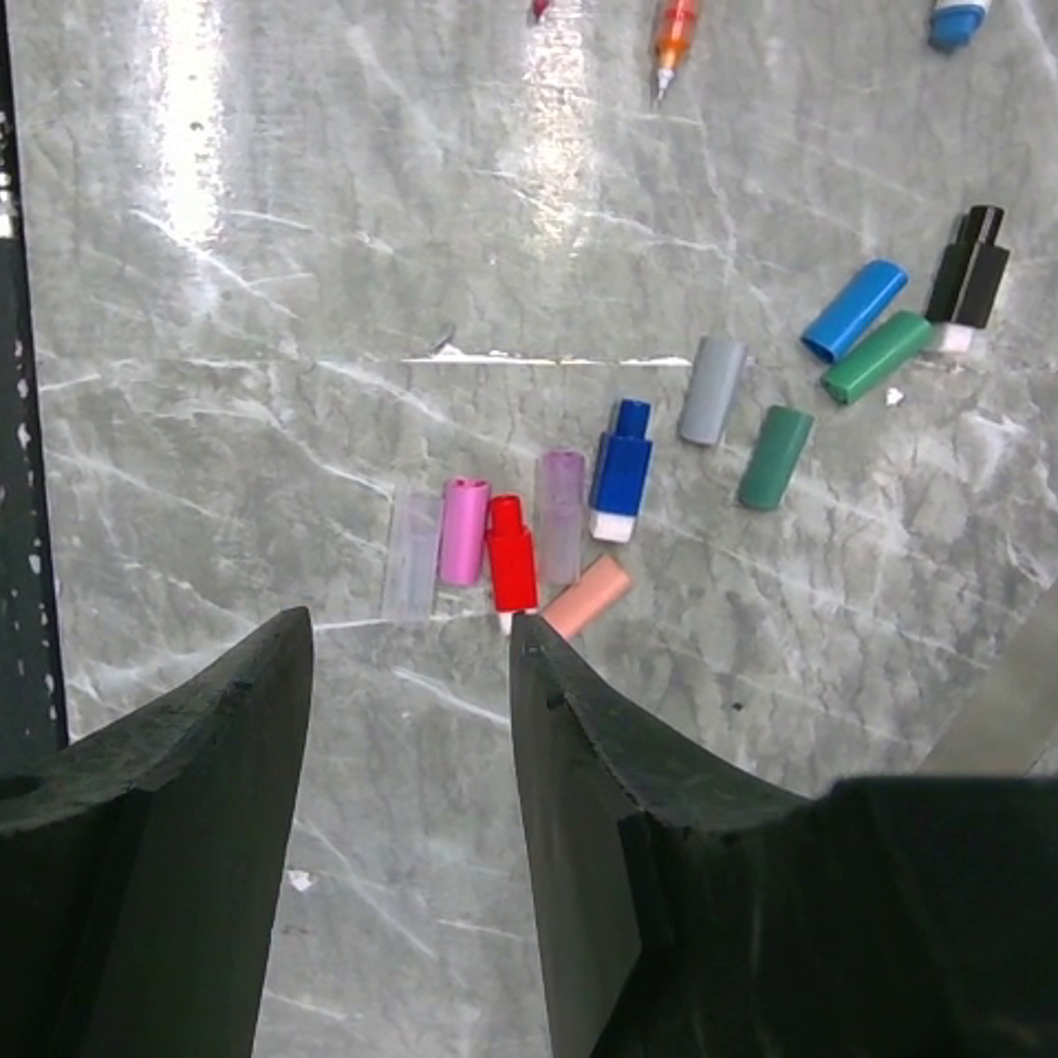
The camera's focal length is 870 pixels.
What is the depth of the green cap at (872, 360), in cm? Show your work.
Physical size ≈ 3.2 cm
Edges: (831, 395), (922, 319)
Size in pixels = √((922 − 831)² + (395 − 319)²) = 119 px
Distance = focal length × physical size / size in pixels = 870 × 3.2 / 119 = 23.4 cm
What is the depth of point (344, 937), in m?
0.296
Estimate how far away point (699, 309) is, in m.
0.253
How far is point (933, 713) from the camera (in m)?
0.288
